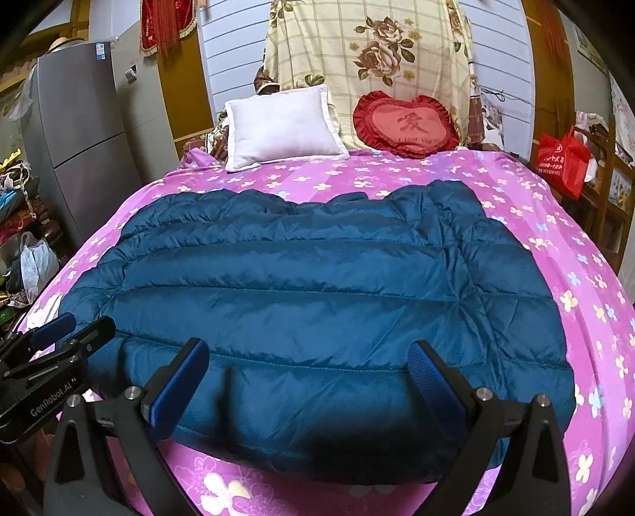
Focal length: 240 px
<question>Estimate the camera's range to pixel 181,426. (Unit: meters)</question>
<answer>0.115 m</answer>
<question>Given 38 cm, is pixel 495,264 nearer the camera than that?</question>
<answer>yes</answer>
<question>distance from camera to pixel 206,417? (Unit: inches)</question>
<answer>4.6 in</answer>
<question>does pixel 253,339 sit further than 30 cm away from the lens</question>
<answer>no</answer>
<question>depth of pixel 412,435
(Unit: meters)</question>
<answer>0.098 m</answer>
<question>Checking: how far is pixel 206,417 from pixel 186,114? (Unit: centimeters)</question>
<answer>155.9 cm</answer>
